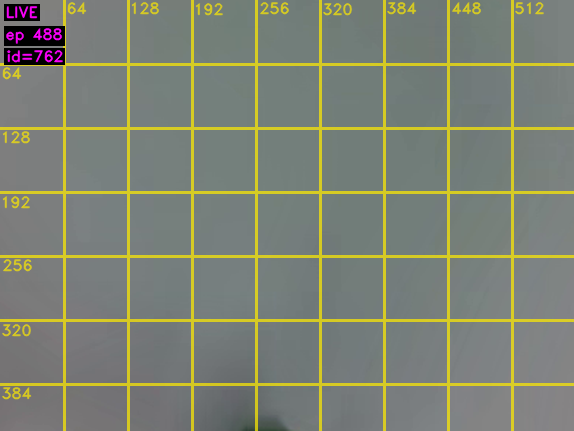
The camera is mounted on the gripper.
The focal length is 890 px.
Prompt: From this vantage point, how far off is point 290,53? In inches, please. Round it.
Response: 8 inches

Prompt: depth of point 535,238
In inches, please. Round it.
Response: 12 inches

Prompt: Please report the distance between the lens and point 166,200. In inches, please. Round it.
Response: 7 inches

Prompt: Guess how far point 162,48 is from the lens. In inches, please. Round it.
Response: 7 inches

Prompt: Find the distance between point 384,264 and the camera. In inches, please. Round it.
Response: 9 inches

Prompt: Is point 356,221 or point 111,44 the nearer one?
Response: point 111,44

